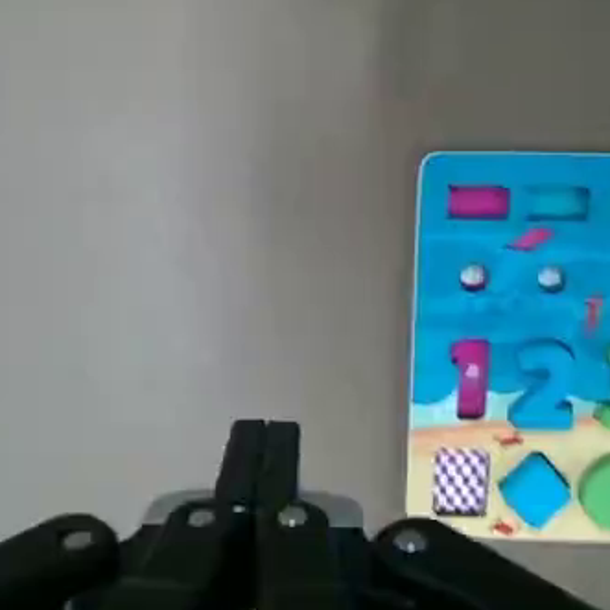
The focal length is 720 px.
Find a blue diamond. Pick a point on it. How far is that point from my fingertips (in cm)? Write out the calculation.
Where the fingertips would meet: pixel (269, 459), depth ≈ 15.6 cm
Blue diamond: pixel (535, 489), depth ≈ 32.1 cm
Ahead = object depth - fingertip depth = 32.1 - 15.6 = 16.5 cm
Right of the fingertips ≈ 11.1 cm
Down from the fingertips ≈ 6.8 cm
Straight-line distance = √(ahead² + right² + down²) = √(16.5² + 11.1² + 6.8²) = 21.0 cm
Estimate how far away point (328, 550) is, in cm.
10.0
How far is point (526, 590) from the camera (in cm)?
9.1
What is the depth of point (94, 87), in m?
0.30
